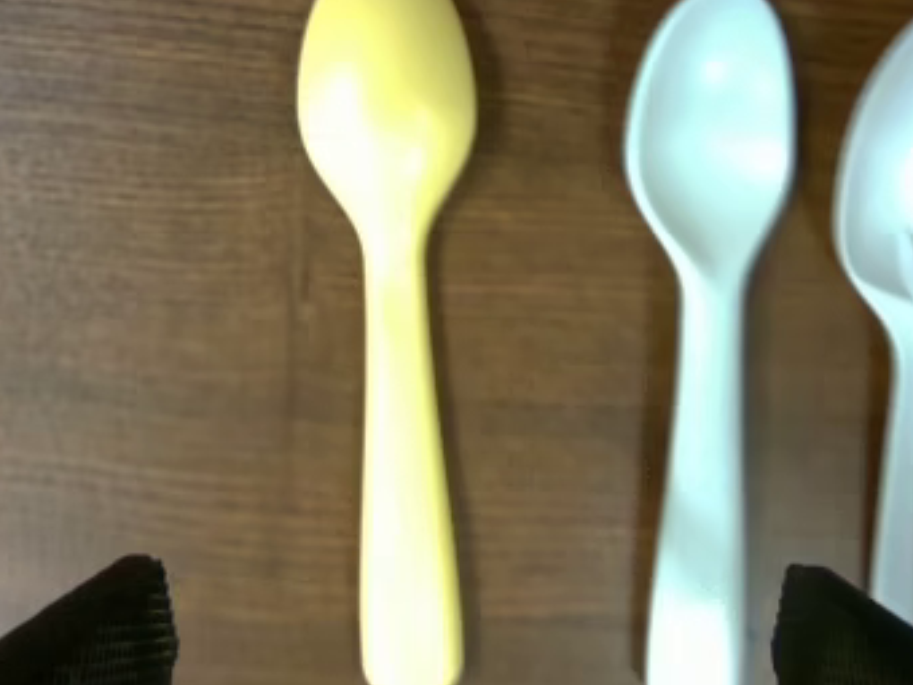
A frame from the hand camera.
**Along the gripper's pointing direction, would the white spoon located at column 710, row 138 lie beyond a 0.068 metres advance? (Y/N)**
Y.

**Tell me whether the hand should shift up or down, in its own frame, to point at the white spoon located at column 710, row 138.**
Shift up.

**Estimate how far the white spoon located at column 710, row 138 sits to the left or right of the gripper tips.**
It's 1.8 inches right.

